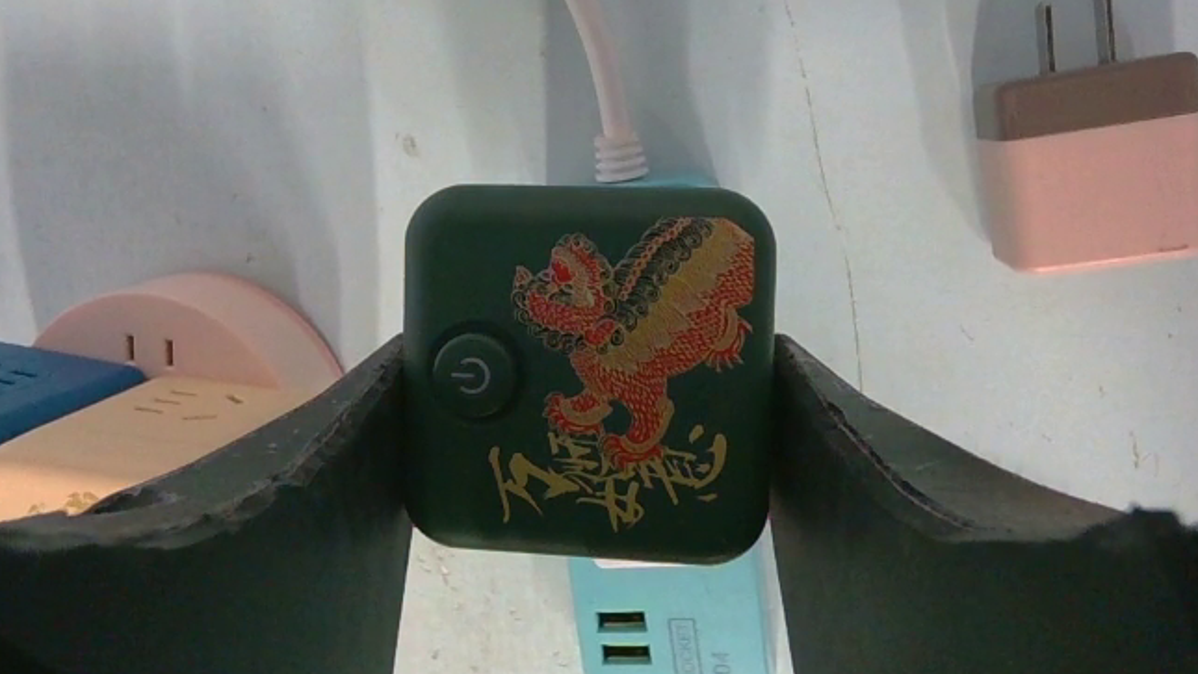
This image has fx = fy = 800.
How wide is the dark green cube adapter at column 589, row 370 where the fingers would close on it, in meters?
0.055 m
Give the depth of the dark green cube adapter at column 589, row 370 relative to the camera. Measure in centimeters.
11.6 cm
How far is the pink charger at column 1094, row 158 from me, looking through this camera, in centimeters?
17.3 cm
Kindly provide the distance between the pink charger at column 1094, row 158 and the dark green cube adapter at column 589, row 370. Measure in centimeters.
12.9 cm
